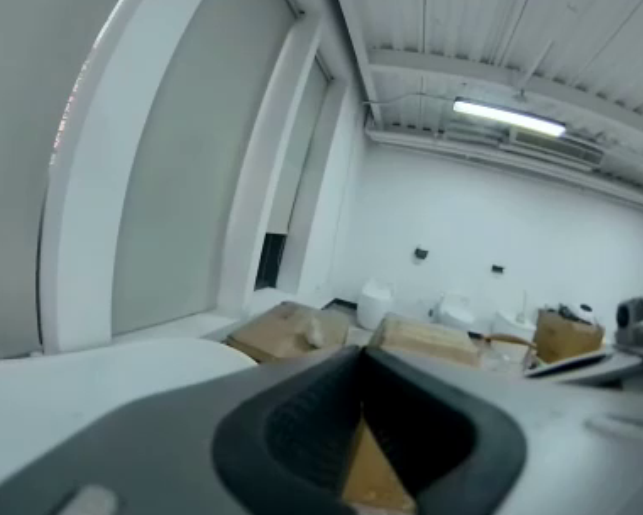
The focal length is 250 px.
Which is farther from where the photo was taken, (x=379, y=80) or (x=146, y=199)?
(x=379, y=80)

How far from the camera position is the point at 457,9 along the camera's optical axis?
4.030ft

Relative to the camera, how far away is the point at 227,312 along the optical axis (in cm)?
171.1

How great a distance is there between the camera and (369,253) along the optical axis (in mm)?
3921

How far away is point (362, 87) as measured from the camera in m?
2.770

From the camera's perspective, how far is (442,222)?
11.684 feet

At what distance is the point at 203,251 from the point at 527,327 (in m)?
3.605

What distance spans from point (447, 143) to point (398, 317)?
8.899 feet

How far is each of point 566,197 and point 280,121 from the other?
4.406 m

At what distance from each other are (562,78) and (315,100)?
8.124ft

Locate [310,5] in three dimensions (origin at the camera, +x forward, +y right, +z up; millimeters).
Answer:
(1330, -141, 1808)

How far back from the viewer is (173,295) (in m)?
1.346

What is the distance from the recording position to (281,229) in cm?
241.6

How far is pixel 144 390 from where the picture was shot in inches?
36.75

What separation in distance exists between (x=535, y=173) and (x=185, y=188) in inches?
179.82

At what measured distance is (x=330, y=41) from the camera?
171.0 centimetres

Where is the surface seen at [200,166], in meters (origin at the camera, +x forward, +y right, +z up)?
(1.265, -0.662, 0.470)

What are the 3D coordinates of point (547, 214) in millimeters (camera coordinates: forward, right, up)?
(3028, 3527, 590)

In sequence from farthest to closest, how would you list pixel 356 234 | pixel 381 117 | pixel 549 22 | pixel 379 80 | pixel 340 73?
pixel 356 234, pixel 381 117, pixel 379 80, pixel 340 73, pixel 549 22

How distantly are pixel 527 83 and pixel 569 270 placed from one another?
3.126 m

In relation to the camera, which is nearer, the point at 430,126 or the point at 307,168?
the point at 307,168

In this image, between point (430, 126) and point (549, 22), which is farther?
point (430, 126)

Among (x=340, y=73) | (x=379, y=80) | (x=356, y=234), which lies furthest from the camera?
(x=356, y=234)
